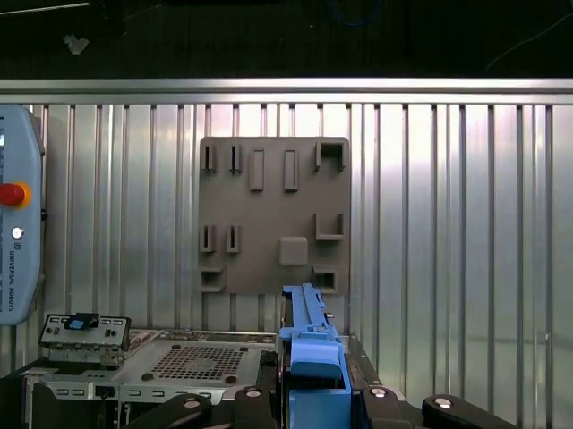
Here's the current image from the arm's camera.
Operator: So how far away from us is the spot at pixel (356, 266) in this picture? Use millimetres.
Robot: 493
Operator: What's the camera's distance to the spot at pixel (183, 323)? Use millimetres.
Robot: 497
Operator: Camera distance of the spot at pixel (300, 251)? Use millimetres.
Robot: 350
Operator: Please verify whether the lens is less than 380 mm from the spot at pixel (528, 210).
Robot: no
